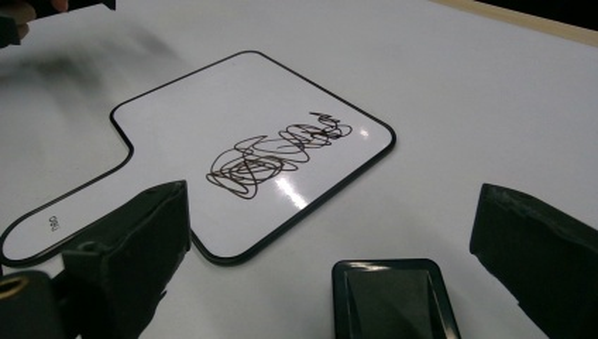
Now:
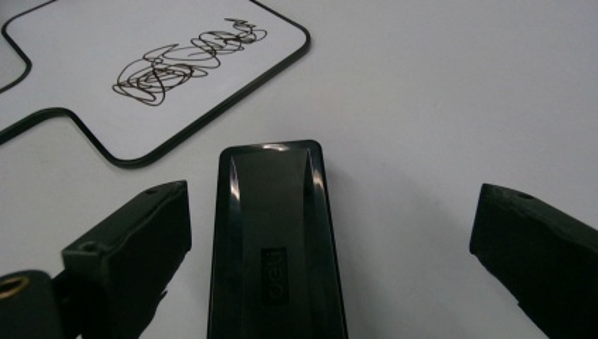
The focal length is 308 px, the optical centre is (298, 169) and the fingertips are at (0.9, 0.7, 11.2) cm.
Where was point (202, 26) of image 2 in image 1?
[288, 118]
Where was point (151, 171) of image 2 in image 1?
[246, 270]
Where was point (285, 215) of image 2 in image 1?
out of view
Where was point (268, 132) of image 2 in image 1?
[364, 235]
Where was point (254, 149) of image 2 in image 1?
[369, 265]
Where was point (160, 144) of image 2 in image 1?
[256, 242]
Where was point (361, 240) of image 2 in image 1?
out of view
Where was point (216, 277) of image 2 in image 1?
out of view
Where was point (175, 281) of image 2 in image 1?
out of view
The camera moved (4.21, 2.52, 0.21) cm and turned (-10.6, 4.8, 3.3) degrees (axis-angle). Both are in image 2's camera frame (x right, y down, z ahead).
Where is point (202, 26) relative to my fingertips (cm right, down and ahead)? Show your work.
In image 1: (288, 118)
Lens distortion: small
Corrected for the turn = (288, 118) rotated by (10.6, -4.8, -3.3) degrees = (256, 58)
Disparity in x = 256 - 202 = 54 px
Pixels from centre = 256 - 298 = -42 px
Depth = (focal length * move right - pixels from centre * move ahead) / disparity = (308 * 4.21 - (-42) * 0.21) / 54 = (1296.68 - (-8.82)) / 54 = 1305.5 / 54 = 24.2 cm
Right of the camera = (x - centre x) * depth / focal length = (202 - 298) * 24.2 / 308 = -7.5 cm
Down from the camera = (y - centre y) * depth / focal length = (26 - 169) * 24.2 / 308 = -11.2 cm
Offset = (right, down, depth) - fingertips = (-7.5, -11.2, 24.2) - (0.9, 0.7, 11.2) = (-8.4, -11.9, 13.0) cm
Between the fingers? no
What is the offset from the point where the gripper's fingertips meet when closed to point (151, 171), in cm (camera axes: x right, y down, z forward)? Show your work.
In image 1: (246, 270)
Lens distortion: small
Corrected for the turn = (246, 270) rotated by (10.6, -4.8, -3.3) degrees = (226, 214)
Disparity in x = 226 - 151 = 75 px
Pixels from centre = 226 - 298 = -72 px
Depth = (focal length * move right - pixels from centre * move ahead) / disparity = (308 * 4.21 - (-72) * 0.21) / 75 = (1296.68 - (-15.12)) / 75 = 1311.8 / 75 = 17.5 cm
Right of the camera = (x - centre x) * depth / focal length = (151 - 298) * 17.5 / 308 = -8.4 cm
Down from the camera = (y - centre y) * depth / focal length = (171 - 169) * 17.5 / 308 = 0.1 cm
Offset = (right, down, depth) - fingertips = (-8.4, 0.1, 17.5) - (0.9, 0.7, 11.2) = (-9.3, -0.6, 6.3) cm
Between the fingers? no
